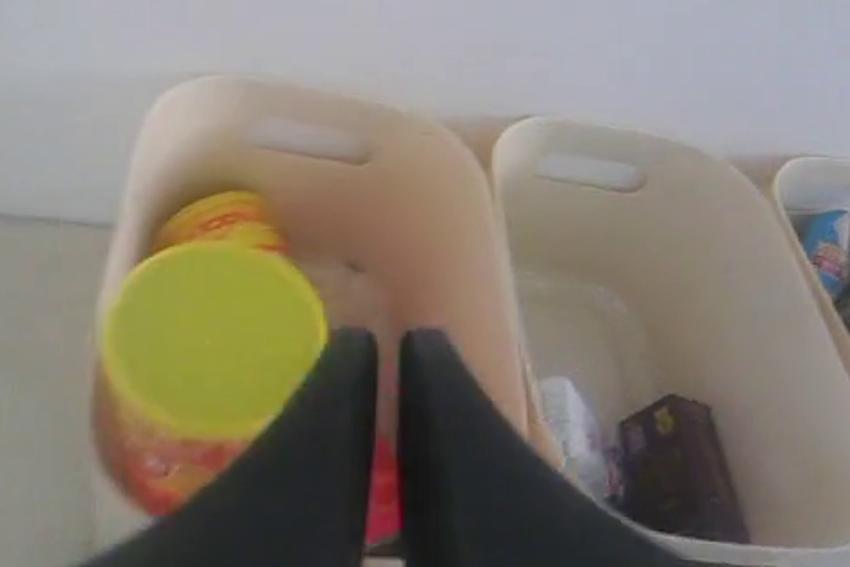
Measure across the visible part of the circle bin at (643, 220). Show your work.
True size ≈ 15.7 cm
Edges: (576, 383), (804, 282)
Apparent size = √((804 − 576)² + (383 − 282)²) = 249 px
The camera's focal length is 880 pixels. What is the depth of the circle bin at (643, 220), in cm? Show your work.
Depth = focal length × true size ÷ apparent size = 880 × 15.7 ÷ 249 = 55.5 cm
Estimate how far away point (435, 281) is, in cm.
49.4
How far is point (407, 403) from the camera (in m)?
0.094
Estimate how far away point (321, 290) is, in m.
0.565
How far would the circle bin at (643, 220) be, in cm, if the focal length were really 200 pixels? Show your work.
Depth = focal length × true size ÷ apparent size = 200 × 15.7 ÷ 249 = 12.6 cm
